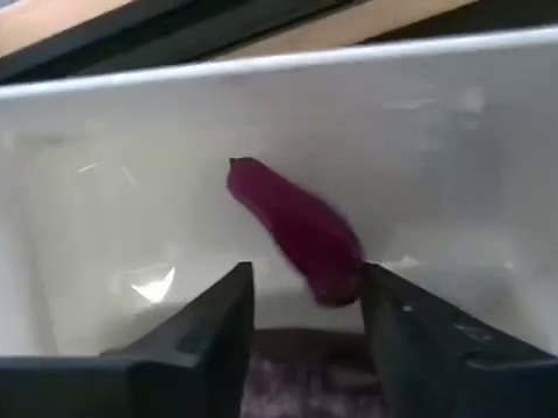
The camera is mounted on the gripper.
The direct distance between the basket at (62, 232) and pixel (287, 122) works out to 11 centimeters.
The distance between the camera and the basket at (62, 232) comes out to 16 centimeters.
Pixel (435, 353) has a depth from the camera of 7 centimeters.
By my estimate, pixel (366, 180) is 13 centimeters from the camera.
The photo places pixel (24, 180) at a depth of 15 centimeters.
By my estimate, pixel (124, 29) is 13 centimeters from the camera.
